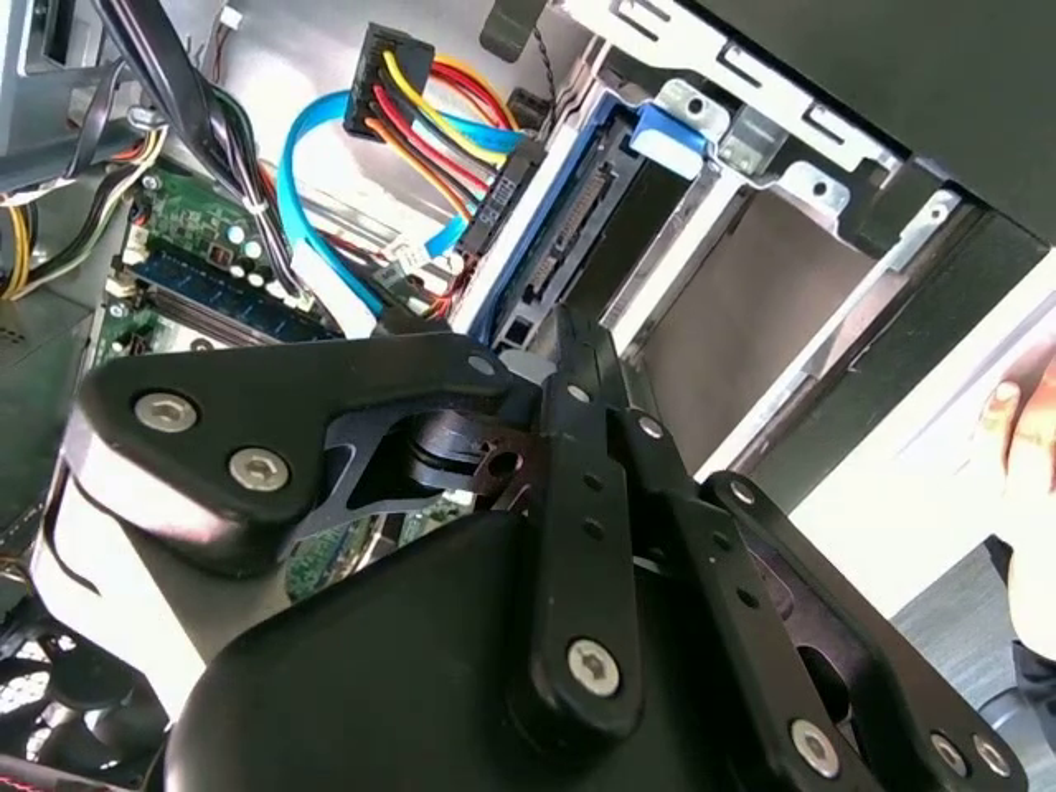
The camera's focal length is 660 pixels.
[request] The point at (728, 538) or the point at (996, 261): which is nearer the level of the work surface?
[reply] point at (996, 261)
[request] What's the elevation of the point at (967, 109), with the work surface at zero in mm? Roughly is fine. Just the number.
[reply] 174
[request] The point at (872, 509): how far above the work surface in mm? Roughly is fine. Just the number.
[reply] 0
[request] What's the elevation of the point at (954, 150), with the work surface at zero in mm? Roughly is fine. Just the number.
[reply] 174
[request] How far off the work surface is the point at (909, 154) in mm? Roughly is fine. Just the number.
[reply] 169
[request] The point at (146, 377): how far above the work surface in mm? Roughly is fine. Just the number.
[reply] 252
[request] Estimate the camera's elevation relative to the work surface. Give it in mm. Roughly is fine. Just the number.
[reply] 316
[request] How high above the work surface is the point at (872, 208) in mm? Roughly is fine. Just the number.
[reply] 168
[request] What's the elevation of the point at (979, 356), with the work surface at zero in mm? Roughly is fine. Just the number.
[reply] 0
